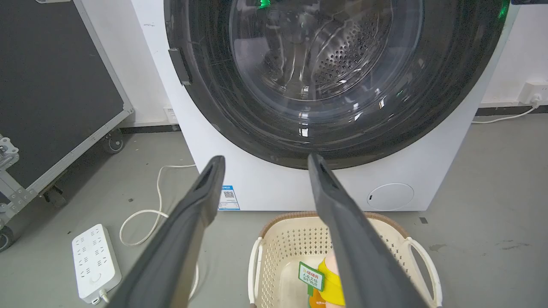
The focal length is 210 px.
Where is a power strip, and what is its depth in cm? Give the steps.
Pixel: (96, 264)
Edge pixels: (75, 271), (115, 258)
Apparent size = sqrt((115 - 75)^2 + (271 - 258)^2) = 42 px
True size: about 11.4 cm
Distance = focal length * true size / apparent size = 210 * 11.4 / 42 = 57.0 cm
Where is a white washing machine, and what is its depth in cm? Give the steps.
Pixel: (347, 79)
Edge pixels: (172, 105), (478, 105)
Apparent size = 478 - 172 = 306 px
True size: about 59.0 cm
Distance = focal length * true size / apparent size = 210 * 59.0 / 306 = 40.5 cm
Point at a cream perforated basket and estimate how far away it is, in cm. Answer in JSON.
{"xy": [293, 241], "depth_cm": 49.0}
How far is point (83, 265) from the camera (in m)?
0.56
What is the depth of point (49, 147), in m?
0.71
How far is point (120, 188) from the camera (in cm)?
84.6
